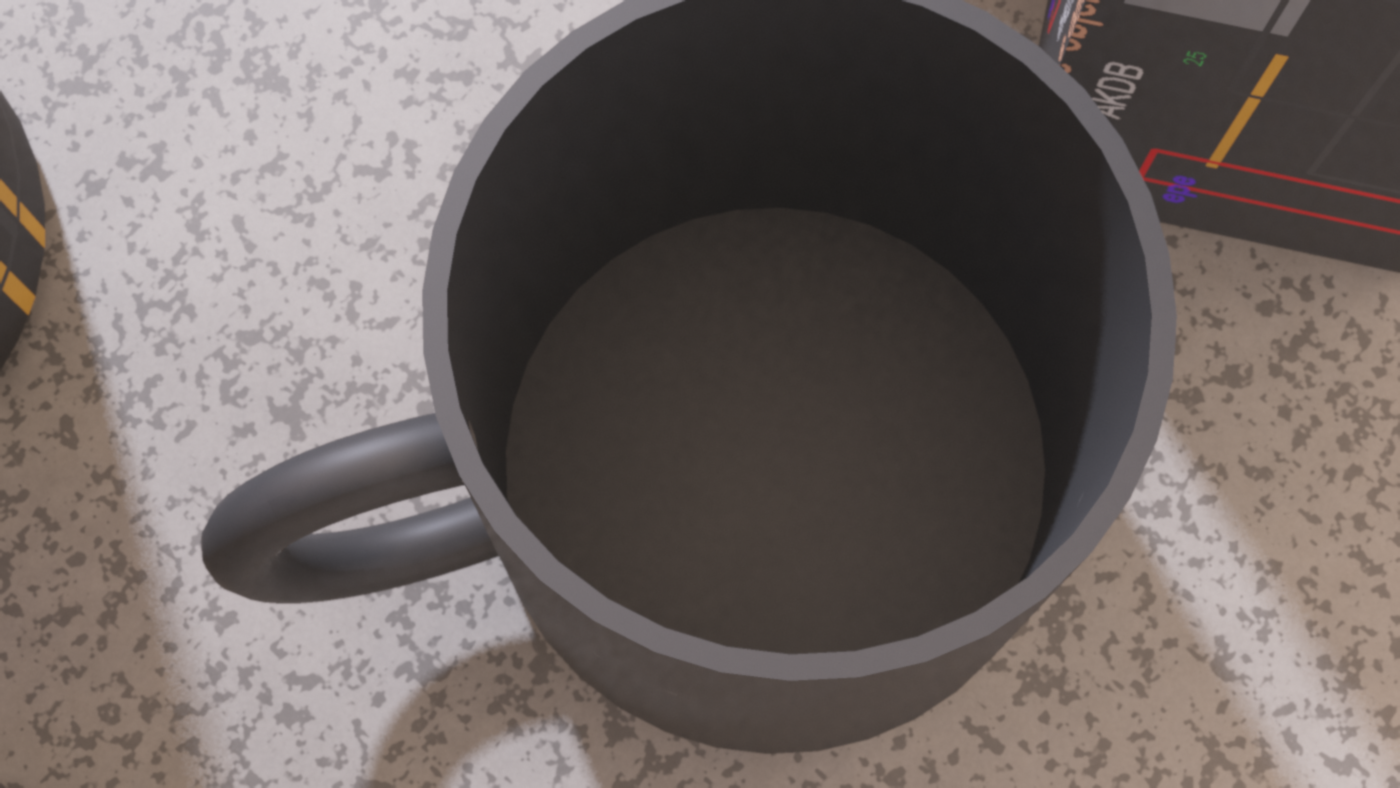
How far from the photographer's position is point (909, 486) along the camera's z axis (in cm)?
32.0

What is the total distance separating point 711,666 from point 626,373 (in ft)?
0.324

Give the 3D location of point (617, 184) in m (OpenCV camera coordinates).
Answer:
(-0.012, -0.031, 0.303)

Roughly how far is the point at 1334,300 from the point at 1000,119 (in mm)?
91

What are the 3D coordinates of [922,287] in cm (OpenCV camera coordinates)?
(3.6, -1.7, 32.9)

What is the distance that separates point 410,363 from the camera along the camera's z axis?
0.330m

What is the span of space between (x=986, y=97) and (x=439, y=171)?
10.7cm

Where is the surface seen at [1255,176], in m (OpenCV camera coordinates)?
(0.085, -0.033, 0.311)

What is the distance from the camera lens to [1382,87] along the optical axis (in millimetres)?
275

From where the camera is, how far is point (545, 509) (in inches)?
12.57

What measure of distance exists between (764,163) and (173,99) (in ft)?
0.340

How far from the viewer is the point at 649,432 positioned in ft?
1.059

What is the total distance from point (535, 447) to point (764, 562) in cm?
4.1

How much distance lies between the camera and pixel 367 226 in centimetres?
33.6

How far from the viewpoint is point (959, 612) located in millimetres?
315

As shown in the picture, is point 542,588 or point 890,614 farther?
point 890,614

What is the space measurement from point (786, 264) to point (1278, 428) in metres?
0.083

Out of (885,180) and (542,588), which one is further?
(885,180)

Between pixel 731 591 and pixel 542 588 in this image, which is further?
pixel 731 591

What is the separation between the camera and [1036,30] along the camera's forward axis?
0.346m

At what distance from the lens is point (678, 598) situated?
0.315 m
